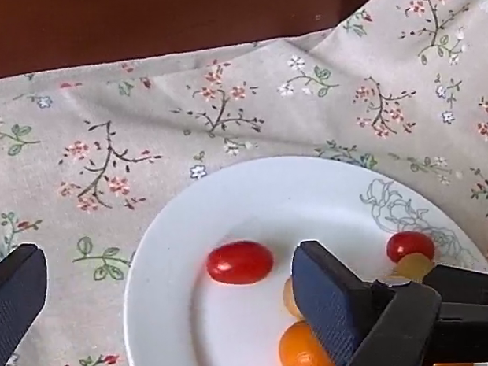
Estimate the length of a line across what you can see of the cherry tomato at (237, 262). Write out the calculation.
True size ≈ 3.4 cm
Edges: (205, 262), (274, 262)
Apparent size = 274 - 205 = 69 px
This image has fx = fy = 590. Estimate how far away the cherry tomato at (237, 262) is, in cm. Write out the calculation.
Depth = focal length × true size / apparent size = 590 × 3.4 / 69 = 29.1 cm
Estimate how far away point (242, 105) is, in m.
0.374
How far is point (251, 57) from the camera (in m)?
0.397
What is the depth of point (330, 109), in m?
0.379
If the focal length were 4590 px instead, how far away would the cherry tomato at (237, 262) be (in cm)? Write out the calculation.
Depth = focal length × true size / apparent size = 4590 × 3.4 / 69 = 226.2 cm
